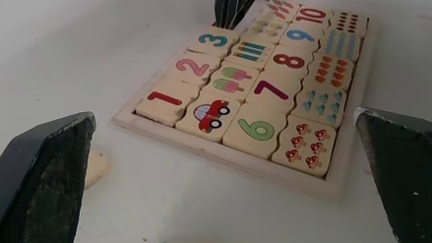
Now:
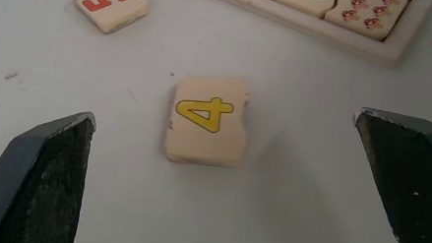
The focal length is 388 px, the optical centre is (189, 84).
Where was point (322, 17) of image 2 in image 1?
[269, 159]
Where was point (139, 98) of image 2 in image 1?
out of view
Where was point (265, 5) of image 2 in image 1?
[217, 151]
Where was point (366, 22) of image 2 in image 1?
[307, 161]
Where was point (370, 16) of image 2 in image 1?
[309, 154]
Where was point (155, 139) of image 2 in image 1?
out of view
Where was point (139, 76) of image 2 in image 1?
out of view
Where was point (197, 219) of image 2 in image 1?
out of view
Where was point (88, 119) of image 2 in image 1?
on the gripper
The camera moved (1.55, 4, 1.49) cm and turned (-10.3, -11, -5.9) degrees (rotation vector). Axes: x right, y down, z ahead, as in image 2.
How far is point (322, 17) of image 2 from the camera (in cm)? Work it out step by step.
Same point in image 1: (269, 159)
Lens distortion: small
Corrected for the turn = (269, 159) rotated by (10.3, 11, 5.9) degrees = (343, 103)
Parallax in y = 103 − 17 = 86 px
Pixels from centre = 103 − 84 = 19 px
Depth = (focal length × move down − pixels from centre × move ahead) ÷ parallax = (388 × 4 − 19 × 1.49) ÷ 86 = (1552 − 28.31) ÷ 86 = 1523.69 ÷ 86 = 17.7 cm
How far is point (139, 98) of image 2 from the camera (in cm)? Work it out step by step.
Same point in image 1: out of view, so can't triangulate
Estimated depth ≈ 15.4 cm
